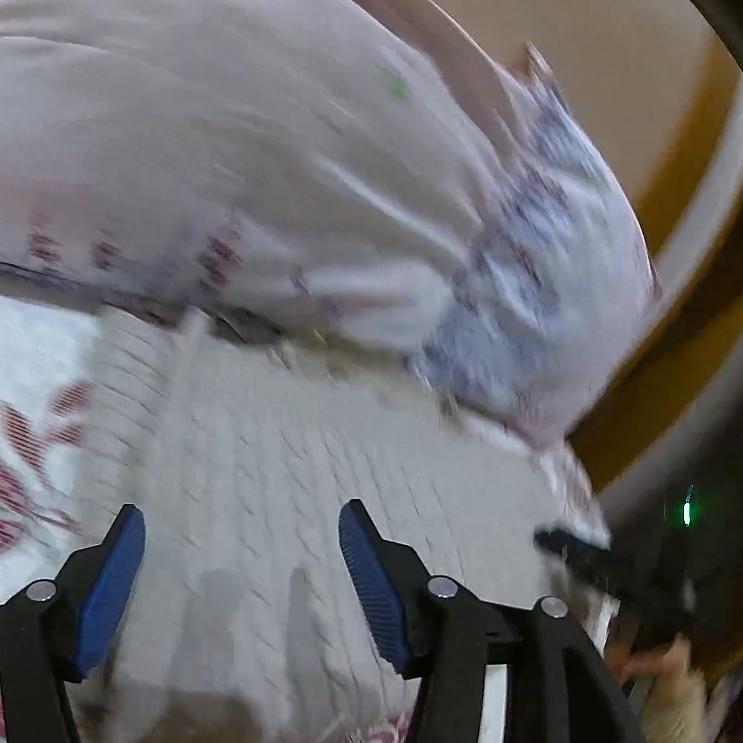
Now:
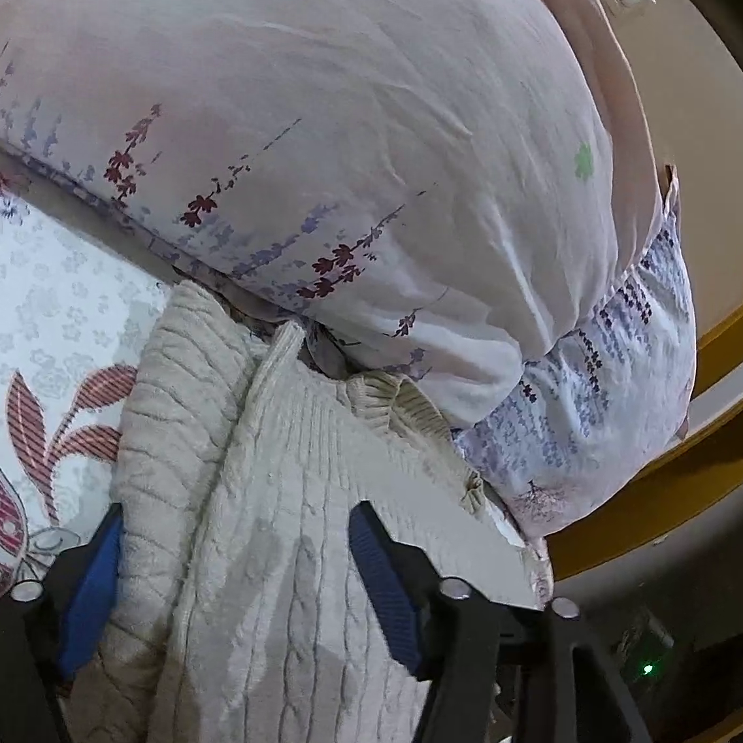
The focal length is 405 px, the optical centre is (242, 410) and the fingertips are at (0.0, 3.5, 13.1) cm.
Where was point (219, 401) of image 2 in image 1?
[150, 384]
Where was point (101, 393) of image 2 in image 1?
[66, 400]
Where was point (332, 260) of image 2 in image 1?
[215, 257]
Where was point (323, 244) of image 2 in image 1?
[202, 246]
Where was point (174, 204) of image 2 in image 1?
[87, 258]
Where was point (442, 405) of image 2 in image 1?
[373, 340]
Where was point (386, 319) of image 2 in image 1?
[284, 284]
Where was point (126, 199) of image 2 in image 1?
[54, 266]
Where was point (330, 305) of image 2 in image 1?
[234, 290]
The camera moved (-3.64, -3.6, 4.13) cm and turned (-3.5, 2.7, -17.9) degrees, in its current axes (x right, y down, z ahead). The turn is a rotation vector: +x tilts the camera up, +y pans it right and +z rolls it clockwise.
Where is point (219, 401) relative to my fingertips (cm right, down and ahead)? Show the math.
Same point in image 1: (150, 384)
Lens distortion: small
With the camera's turn undone = (150, 384) rotated by (3.5, -2.7, 17.9) degrees = (146, 328)
Disparity in x = 146 - 219 = -73 px
Pixels from centre = 146 - 242 = -96 px
Depth = (focal length × move right - pixels from centre × move ahead) / disparity = (405 × (-3.64) - (-96) × 4.13) / (-73) = (-1474.2 - (-396.48)) / (-73) = -1077.72 / (-73) = 14.8 cm
Right of the camera = (x - centre x) × depth / focal length = (219 - 242) × 14.8 / 405 = -0.8 cm
Down from the camera = (y - centre y) × depth / focal length = (401 - 410) × 14.8 / 405 = -0.3 cm
From the fingertips = (right, down, depth) - fingertips = (-0.8, -0.3, 14.8) - (0.0, 3.5, 13.1) = (-0.8, -3.8, 1.7) cm
Is that point where the fingertips would close? no
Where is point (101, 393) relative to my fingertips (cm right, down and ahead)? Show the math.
Same point in image 1: (66, 400)
Lens distortion: small
With the camera's turn undone = (66, 400) rotated by (3.5, -2.7, 17.9) degrees = (58, 317)
Disparity in y = 317 - 393 = -76 px
Pixels from centre = 317 - 410 = -93 px
Depth = (focal length × move down - pixels from centre × move ahead) / disparity = (405 × (-3.6) - (-93) × 4.13) / (-76) = (-1458 - (-384.09)) / (-76) = -1073.91 / (-76) = 14.1 cm
Right of the camera ≈ -5.2 cm
Down from the camera ≈ -0.6 cm
From the fingertips = (right, down, depth) - fingertips = (-5.2, -0.6, 14.1) - (0.0, 3.5, 13.1) = (-5.2, -4.1, 1.0) cm
Is that point where the fingertips would close? no
